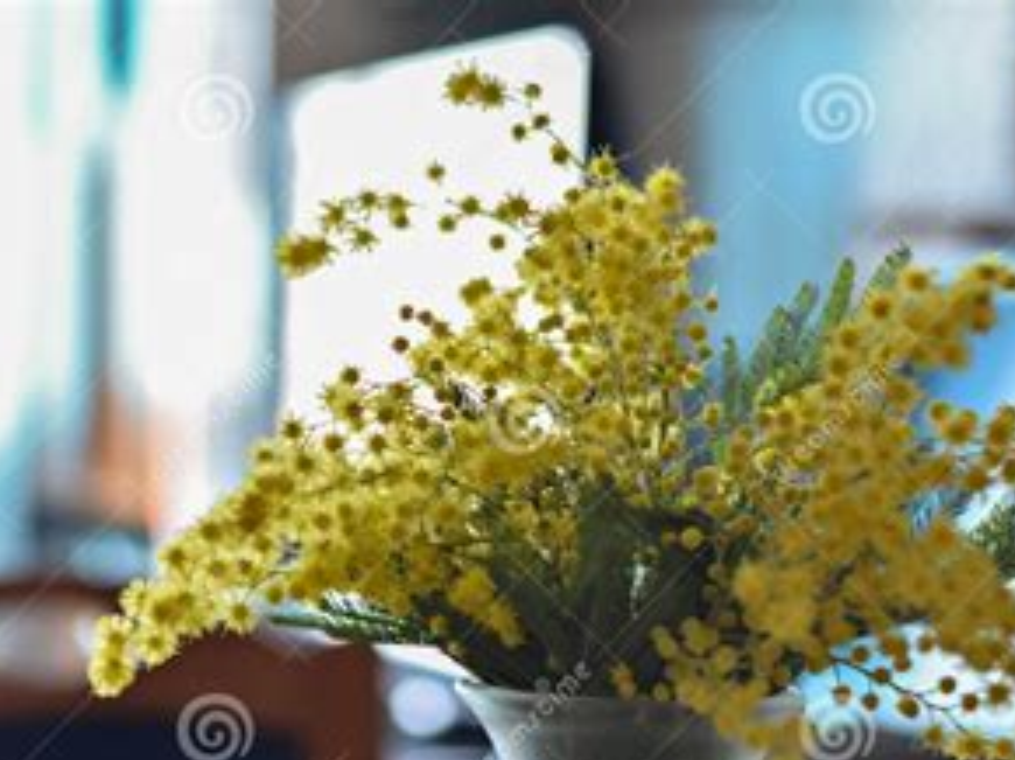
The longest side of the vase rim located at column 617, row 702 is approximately 112 millimetres.
